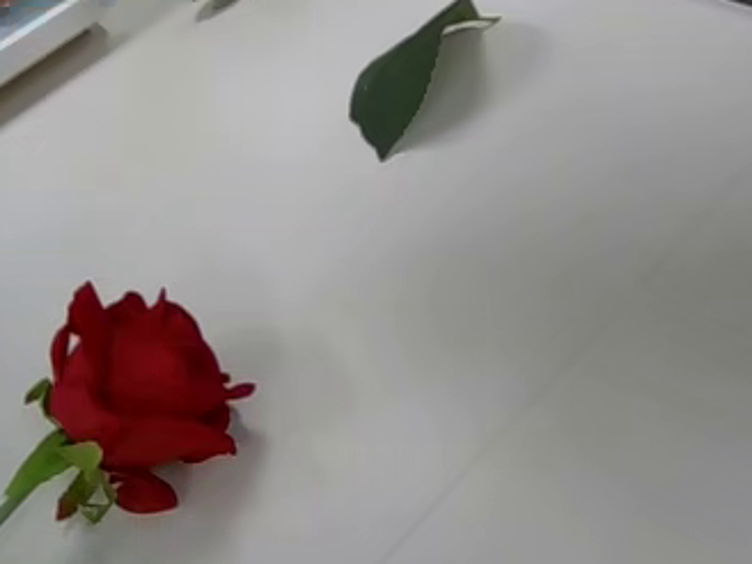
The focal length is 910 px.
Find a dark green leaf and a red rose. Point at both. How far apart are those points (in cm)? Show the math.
Dark green leaf: pixel (386, 99), depth ≈ 47.6 cm
Red rose: pixel (141, 386), depth ≈ 32.5 cm
Gap in the image plane ≈ 13.9 cm
Depth gap = 47.6 - 32.5 = 15.1 cm
Straight-line distance = √(gap in the image plane² + depth gap²) = √(13.9² + 15.1²) = 20.5 cm
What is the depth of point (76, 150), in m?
0.556
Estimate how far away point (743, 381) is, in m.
0.316
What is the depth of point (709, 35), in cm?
44.8
